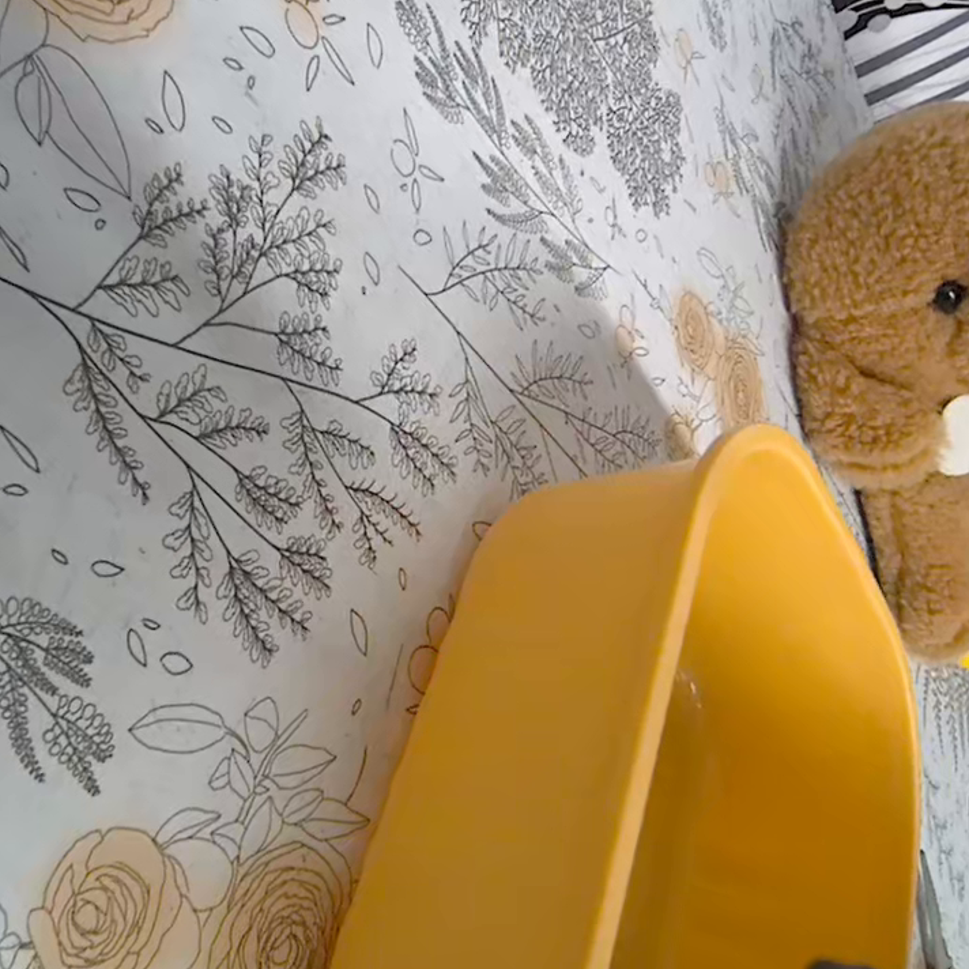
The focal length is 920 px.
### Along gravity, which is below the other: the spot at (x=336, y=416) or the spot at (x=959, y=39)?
spot at (x=336, y=416)

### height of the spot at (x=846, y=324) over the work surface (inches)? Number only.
1.0

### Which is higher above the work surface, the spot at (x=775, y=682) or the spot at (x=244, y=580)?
spot at (x=775, y=682)

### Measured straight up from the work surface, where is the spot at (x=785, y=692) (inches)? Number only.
1.3

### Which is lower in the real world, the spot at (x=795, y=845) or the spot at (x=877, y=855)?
spot at (x=795, y=845)

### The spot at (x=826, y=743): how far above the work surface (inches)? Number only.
1.7

